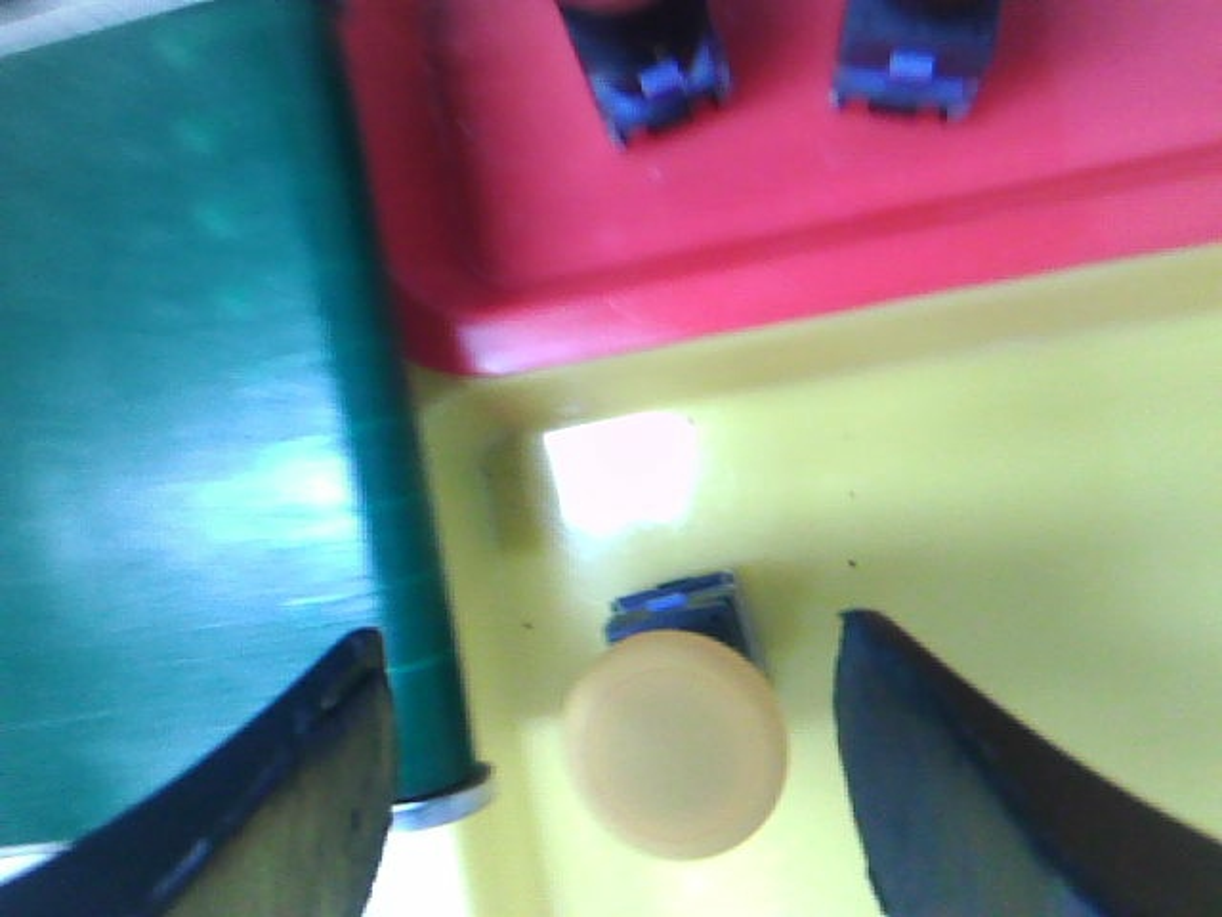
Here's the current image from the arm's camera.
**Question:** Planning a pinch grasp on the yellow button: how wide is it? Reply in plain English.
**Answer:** That'd be about 3.7 cm.

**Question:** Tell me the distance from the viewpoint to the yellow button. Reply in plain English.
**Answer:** Depth: 15.7 cm.

